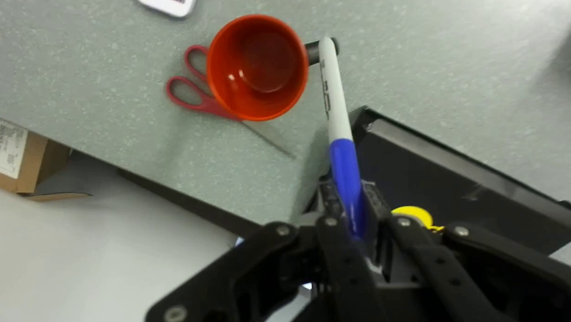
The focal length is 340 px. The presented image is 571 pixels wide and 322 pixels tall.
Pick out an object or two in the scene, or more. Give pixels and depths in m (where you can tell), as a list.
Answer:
- marker (336, 94)
- mug (222, 60): 0.323 m

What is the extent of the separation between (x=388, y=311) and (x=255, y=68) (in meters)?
0.314

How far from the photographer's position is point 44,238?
62.9 cm

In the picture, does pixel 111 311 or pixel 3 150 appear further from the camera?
pixel 3 150

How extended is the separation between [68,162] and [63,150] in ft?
0.192

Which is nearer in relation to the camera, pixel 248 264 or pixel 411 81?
pixel 248 264

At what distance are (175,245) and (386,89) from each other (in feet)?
1.931

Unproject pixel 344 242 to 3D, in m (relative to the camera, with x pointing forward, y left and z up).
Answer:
(0.107, -0.018, -0.026)

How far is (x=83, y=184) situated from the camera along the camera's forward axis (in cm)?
74.4

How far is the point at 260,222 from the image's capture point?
44.7cm

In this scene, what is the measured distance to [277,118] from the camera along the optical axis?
0.397 meters

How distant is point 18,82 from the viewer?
406 millimetres

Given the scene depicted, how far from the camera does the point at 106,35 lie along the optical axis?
0.378 meters

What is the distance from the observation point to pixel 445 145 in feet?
1.230

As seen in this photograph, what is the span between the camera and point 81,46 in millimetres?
385

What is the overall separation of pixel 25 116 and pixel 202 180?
0.229 meters

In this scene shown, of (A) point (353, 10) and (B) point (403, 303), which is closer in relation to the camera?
(B) point (403, 303)

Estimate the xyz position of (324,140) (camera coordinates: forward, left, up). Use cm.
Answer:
(40.1, -4.5, 2.4)
